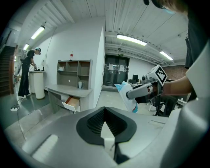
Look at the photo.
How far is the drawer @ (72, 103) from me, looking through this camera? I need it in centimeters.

I'd say 66 centimeters.

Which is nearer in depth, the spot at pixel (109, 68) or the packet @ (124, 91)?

The closer one is the packet @ (124, 91).

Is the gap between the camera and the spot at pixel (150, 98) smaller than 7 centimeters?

No

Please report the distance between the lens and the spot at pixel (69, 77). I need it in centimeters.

Depth: 106 centimeters.

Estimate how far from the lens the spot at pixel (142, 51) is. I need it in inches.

Maybe 89 inches.

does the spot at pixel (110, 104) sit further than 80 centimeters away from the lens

Yes

